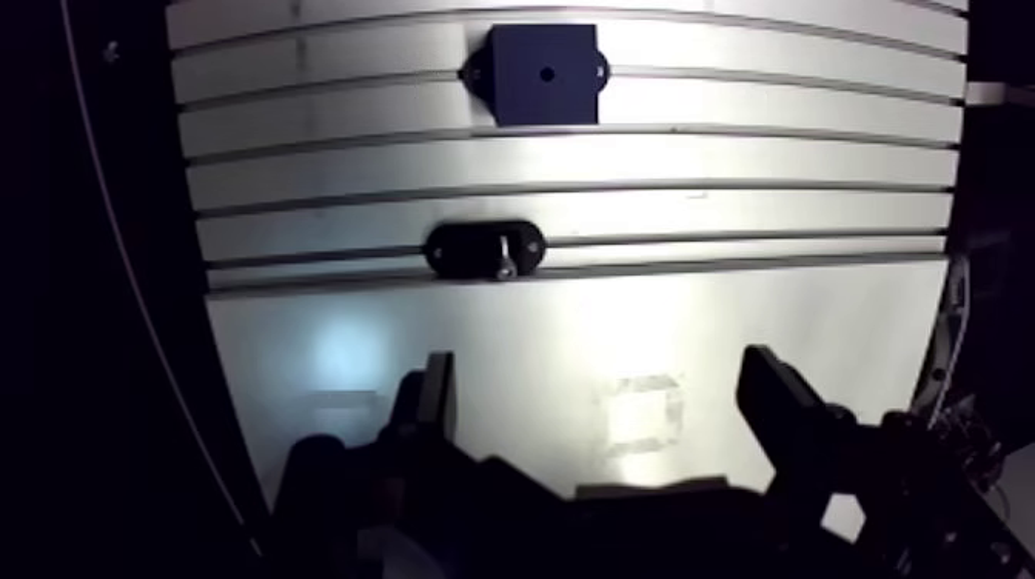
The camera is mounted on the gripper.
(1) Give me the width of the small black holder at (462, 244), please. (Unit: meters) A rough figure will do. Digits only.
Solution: 0.05
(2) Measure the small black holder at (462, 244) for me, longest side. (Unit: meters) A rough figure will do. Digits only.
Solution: 0.11
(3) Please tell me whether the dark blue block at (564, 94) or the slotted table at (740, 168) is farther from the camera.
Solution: slotted table
